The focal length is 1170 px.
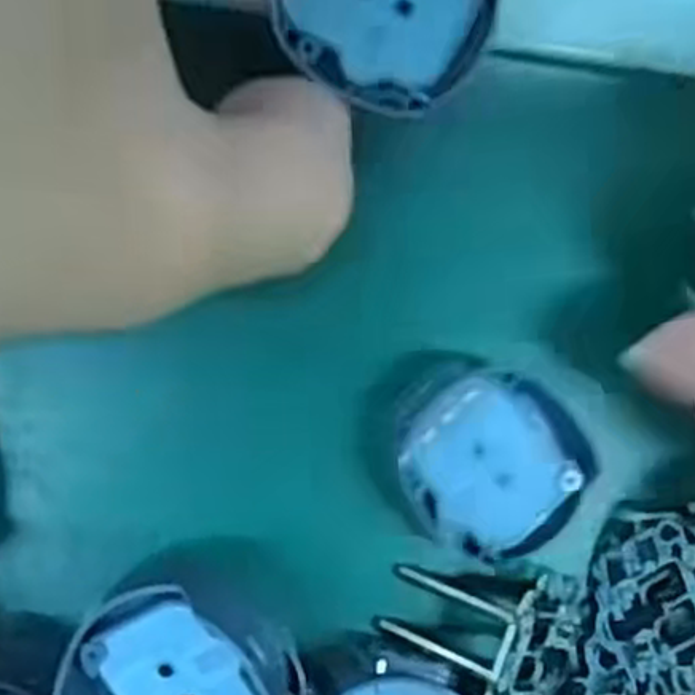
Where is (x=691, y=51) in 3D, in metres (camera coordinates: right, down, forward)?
(0.049, -0.042, 0.168)

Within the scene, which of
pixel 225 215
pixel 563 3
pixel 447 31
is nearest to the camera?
pixel 225 215

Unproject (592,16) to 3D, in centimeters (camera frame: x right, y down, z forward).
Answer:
(3.5, -4.6, 16.8)

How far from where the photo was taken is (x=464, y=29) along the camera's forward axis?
5.72 inches

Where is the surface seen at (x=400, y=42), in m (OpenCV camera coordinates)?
(0.007, -0.037, 0.146)

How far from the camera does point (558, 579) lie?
0.545 feet

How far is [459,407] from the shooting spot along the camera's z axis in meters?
0.158

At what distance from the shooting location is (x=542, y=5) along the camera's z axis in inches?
6.56

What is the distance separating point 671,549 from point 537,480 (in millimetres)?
20

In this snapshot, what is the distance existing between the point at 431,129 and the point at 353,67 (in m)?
0.029

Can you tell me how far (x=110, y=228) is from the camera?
0.094 m

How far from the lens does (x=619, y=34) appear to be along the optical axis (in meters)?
0.168

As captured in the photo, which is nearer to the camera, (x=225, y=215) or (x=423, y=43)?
(x=225, y=215)

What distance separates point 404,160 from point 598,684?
81 mm

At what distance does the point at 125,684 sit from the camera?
0.144 metres

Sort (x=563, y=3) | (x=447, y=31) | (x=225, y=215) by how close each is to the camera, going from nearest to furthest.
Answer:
(x=225, y=215)
(x=447, y=31)
(x=563, y=3)

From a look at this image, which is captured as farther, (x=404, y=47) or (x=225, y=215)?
(x=404, y=47)

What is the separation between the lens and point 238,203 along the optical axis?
110 millimetres

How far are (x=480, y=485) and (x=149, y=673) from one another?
0.051 meters

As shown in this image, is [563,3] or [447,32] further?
[563,3]

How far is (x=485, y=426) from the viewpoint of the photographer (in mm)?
159

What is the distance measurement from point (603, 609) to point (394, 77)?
0.079 meters
